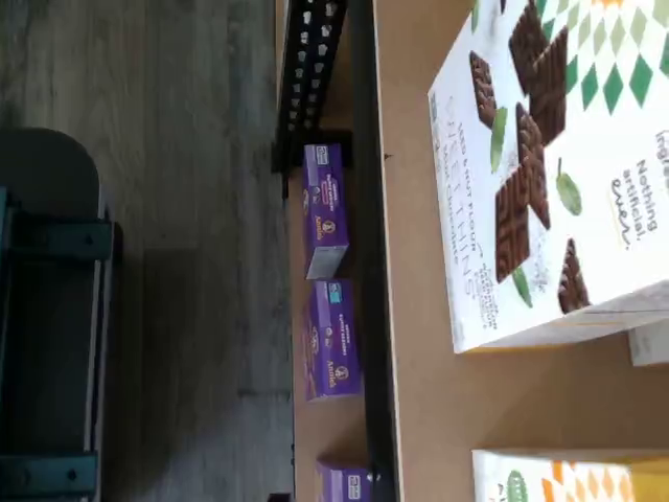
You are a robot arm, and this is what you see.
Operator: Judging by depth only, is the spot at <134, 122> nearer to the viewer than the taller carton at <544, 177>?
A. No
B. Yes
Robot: A. No
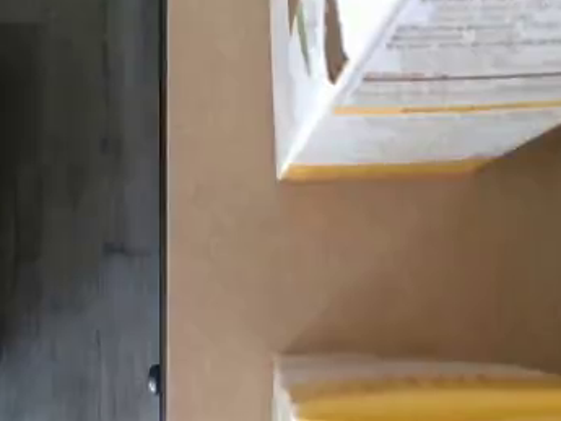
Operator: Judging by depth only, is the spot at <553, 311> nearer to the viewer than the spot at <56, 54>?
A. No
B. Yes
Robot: B. Yes
